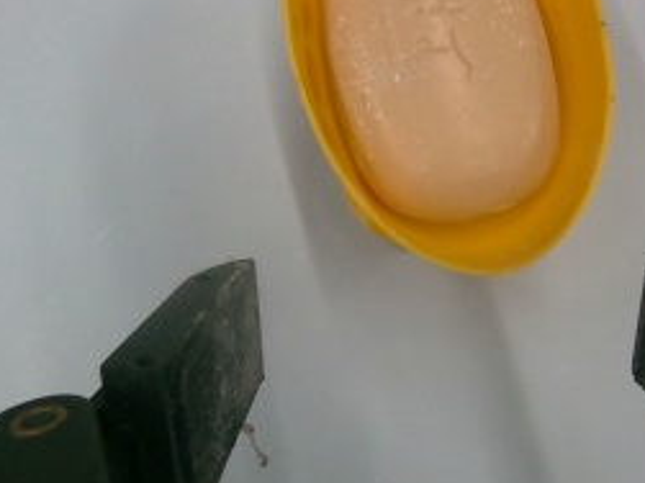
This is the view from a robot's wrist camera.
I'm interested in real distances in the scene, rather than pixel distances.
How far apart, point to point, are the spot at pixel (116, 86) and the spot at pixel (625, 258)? The distance is about 18.0 cm.
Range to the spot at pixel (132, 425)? I'd say 7.1 cm.
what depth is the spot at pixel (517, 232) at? Approximately 15.3 cm.
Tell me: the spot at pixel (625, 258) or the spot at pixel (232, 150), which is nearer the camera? The spot at pixel (625, 258), I think.
